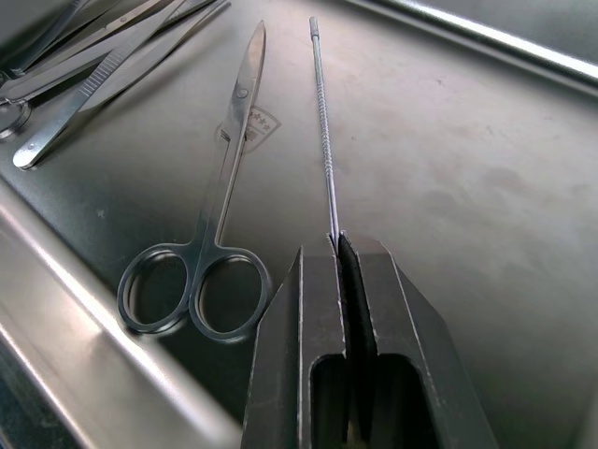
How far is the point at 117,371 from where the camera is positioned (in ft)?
0.338

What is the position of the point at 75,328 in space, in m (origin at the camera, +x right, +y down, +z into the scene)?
(-0.069, 0.033, 0.110)

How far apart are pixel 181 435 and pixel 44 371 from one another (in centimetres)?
4.7

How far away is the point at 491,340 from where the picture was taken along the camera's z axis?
100 mm

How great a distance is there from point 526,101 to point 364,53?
72mm

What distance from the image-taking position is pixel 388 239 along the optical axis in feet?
0.391

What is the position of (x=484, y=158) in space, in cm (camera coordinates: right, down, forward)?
(6.9, -2.4, 13.6)

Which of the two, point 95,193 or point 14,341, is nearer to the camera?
point 14,341

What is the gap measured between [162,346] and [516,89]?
0.166 m

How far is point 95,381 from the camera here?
103mm

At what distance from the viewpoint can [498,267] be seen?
0.112 m

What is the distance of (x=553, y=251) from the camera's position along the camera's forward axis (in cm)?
11.5

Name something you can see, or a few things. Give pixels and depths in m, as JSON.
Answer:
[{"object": "thin metal probe", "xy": [321, 123], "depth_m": 0.147}]

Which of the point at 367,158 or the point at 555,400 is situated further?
the point at 367,158

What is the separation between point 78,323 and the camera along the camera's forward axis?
111 millimetres

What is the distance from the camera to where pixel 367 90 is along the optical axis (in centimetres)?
15.7

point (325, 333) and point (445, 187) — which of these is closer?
point (325, 333)

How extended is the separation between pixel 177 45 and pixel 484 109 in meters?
0.147
